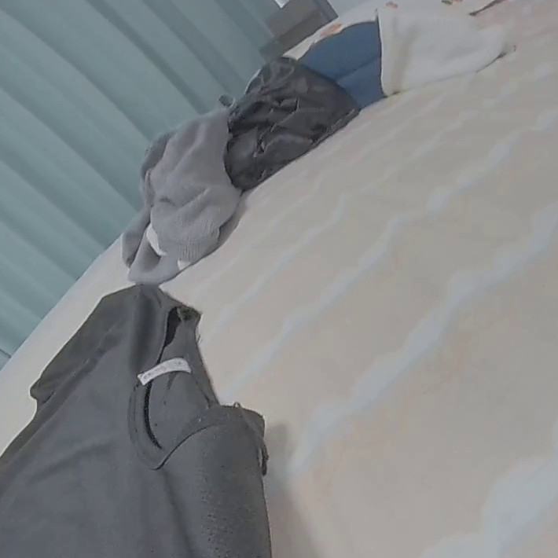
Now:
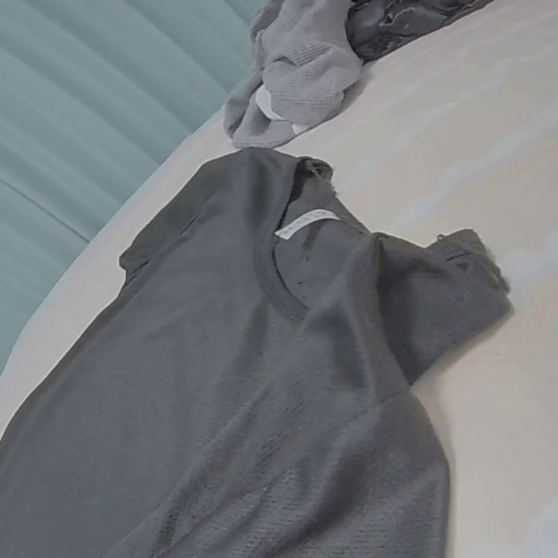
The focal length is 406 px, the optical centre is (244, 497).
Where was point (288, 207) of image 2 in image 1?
[163, 350]
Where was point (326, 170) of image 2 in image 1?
[193, 315]
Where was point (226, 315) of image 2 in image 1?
[110, 461]
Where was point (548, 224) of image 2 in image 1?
[354, 369]
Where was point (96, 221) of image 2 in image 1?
[16, 335]
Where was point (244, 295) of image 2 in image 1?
[124, 442]
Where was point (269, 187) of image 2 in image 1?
[153, 326]
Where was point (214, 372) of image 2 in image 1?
[100, 515]
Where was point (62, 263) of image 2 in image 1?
out of view
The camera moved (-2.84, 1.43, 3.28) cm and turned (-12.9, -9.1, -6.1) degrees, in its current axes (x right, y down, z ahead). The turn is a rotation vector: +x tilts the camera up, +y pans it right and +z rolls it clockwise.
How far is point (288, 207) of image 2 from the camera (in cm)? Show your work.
Same point in image 1: (163, 350)
Lens distortion: too large to triangulate
Estimated depth ≈ 22.5 cm
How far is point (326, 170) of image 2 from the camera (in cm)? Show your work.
Same point in image 1: (193, 315)
Lens distortion: too large to triangulate
Estimated depth ≈ 22.3 cm
